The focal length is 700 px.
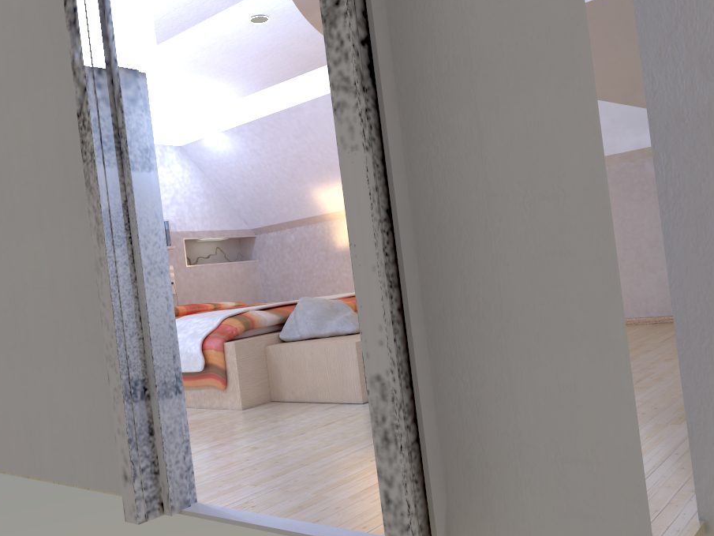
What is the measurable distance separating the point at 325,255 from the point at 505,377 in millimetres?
5975

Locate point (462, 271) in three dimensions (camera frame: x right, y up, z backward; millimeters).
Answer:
(219, -8, -1459)

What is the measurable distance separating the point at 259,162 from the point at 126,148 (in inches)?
198

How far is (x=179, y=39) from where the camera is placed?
478 cm

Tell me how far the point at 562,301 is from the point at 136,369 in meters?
1.25

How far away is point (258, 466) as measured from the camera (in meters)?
2.45

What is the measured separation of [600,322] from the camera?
1285mm

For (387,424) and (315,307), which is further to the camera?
(315,307)

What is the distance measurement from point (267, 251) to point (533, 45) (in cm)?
670

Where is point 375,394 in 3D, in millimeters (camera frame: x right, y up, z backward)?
(38, -253, -1401)

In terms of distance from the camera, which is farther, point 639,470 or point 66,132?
point 66,132

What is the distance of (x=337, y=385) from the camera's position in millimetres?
3508

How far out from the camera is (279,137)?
662cm

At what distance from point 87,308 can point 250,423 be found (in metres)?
1.14

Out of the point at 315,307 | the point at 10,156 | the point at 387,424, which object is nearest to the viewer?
the point at 387,424

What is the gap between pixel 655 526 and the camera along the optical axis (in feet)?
5.01

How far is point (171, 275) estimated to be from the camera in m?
7.00

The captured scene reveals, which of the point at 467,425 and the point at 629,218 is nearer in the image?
the point at 467,425

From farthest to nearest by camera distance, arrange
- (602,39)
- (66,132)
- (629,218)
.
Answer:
(629,218) > (602,39) > (66,132)

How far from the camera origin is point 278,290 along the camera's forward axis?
308 inches

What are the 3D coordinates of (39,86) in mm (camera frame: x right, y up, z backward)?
(-1140, 651, -2491)

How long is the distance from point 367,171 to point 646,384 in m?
2.22

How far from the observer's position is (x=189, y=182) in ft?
24.0
